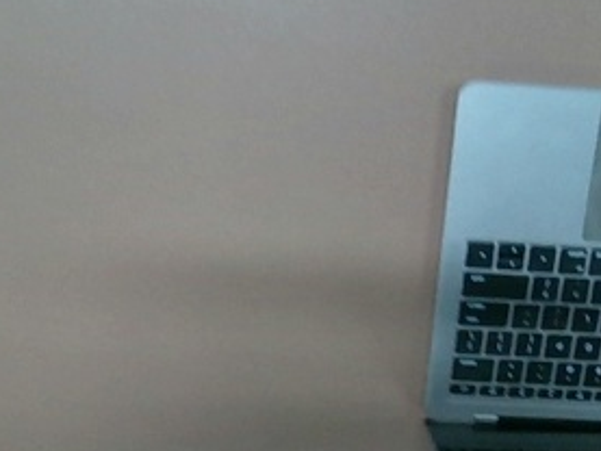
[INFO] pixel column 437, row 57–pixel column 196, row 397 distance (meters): 0.254
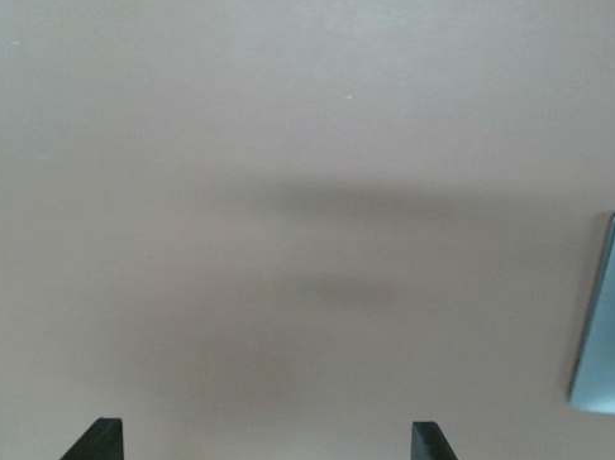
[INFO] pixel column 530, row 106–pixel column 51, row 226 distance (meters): 0.494
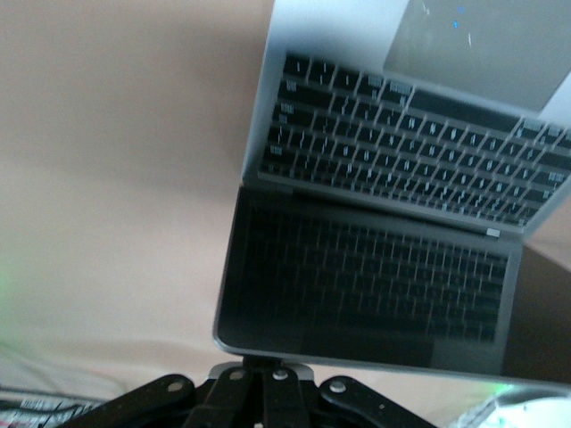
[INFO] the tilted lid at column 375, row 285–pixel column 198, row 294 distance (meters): 0.235
